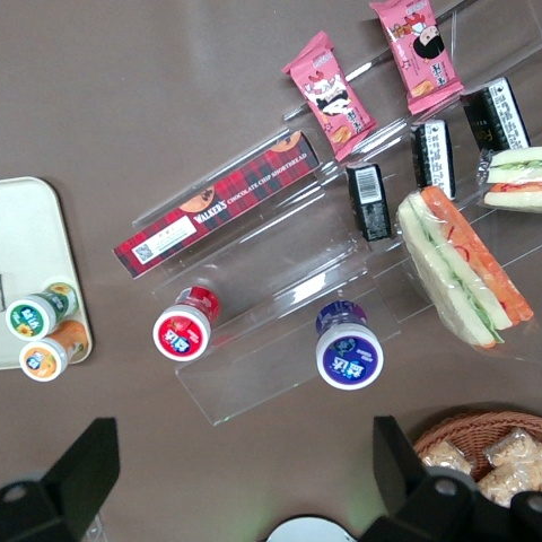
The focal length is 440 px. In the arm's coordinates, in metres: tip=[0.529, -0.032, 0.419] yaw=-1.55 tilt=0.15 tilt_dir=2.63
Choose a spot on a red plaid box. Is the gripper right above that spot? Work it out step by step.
Red plaid box: pixel (283, 164)
Going straight down, the gripper lands at: (295, 231)
Gap right in the picture ≈ -0.007 m
Gap up in the picture ≈ 0.084 m
Picture right, in the arm's axes = (cos(yaw), sin(yaw)) = (cos(-1.55), sin(-1.55)) = (0.021, -1.000)
Picture up, in the arm's axes = (-sin(yaw), cos(yaw)) = (1.000, 0.021)
Move = gap right × picture right + gap up × picture up = -0.007 × (0.021, -1.000) + 0.084 × (1.000, 0.021) = (0.084, 0.009) m
New position = tip + move = (0.529, -0.032) + (0.084, 0.009) = (0.613, -0.023) m
Length of the move = √(0.084² + 0.009²) = 0.084 m
Lined up (within 0.02 m)? 0.084 ≥ 0.02, so no
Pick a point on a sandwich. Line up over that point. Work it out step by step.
Sandwich: pixel (477, 299)
Going straight down, the gripper lands at: (295, 231)
Gap right in the picture ≈ 0.151 m
Gap up in the picture ≈ -0.019 m
Picture right, in the arm's axes = (cos(yaw), sin(yaw)) = (cos(-1.55), sin(-1.55)) = (0.021, -1.000)
Picture up, in the arm's axes = (-sin(yaw), cos(yaw)) = (1.000, 0.021)
Move = gap right × picture right + gap up × picture up = 0.151 × (0.021, -1.000) + (-0.019) × (1.000, 0.021) = (-0.016, -0.151) m
New position = tip + move = (0.529, -0.032) + (-0.016, -0.151) = (0.513, -0.183) m
Length of the move = √((-0.016)² + (-0.151)²) = 0.152 m
Lined up before the move (within 0.02 m)? 0.152 ≥ 0.02, so no
